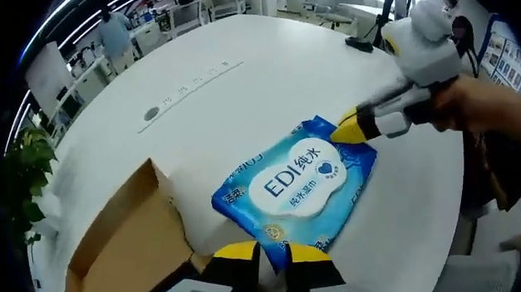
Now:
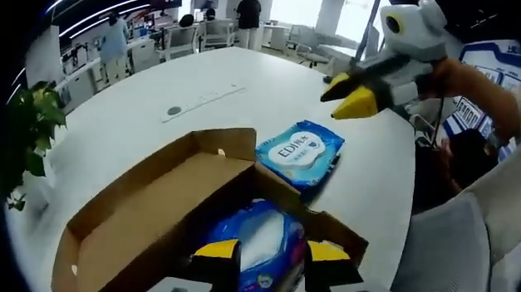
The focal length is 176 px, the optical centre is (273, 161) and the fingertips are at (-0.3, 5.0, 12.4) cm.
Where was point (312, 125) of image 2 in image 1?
[326, 126]
